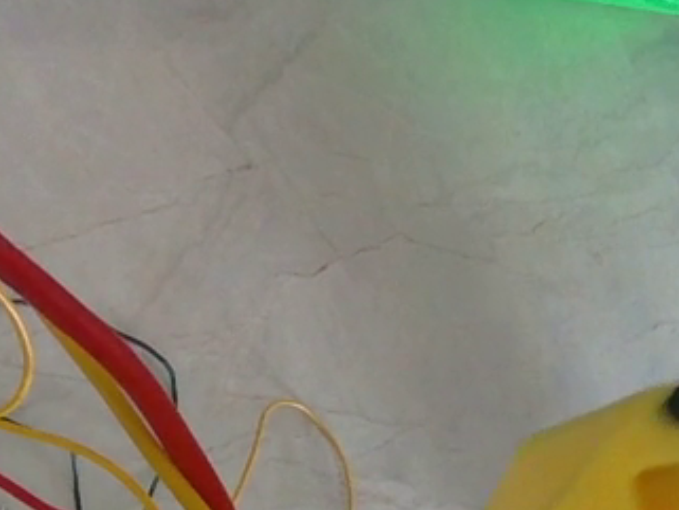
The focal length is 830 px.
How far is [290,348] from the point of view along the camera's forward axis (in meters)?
0.339

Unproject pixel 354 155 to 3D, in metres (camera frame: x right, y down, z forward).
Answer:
(0.006, -0.043, 0.365)

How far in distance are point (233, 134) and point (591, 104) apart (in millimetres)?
231

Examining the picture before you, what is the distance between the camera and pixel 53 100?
280 millimetres

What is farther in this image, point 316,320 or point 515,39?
point 515,39

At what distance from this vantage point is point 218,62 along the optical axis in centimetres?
32.4

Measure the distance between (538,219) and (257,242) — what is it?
6.75 inches

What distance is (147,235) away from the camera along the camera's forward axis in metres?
0.301

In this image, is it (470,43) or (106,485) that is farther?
(470,43)

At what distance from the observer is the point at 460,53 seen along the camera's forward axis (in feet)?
1.341

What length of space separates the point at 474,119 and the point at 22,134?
224mm

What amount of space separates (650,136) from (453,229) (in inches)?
6.78

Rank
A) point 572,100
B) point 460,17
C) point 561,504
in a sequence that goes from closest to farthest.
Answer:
point 561,504 → point 460,17 → point 572,100

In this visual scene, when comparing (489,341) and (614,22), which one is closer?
(489,341)

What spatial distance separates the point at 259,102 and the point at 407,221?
9.1 cm

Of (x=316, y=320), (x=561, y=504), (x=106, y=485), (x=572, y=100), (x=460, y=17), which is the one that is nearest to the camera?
(x=561, y=504)

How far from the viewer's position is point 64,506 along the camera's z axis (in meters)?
0.276

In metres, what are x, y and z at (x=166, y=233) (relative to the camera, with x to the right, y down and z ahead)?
(-0.065, -0.008, 0.305)

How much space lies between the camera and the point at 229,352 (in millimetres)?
321

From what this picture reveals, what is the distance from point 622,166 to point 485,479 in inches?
7.74

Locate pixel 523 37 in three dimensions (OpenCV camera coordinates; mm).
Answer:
(92, -111, 438)

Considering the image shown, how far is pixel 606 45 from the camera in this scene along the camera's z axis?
48.2cm

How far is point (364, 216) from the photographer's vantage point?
367 millimetres
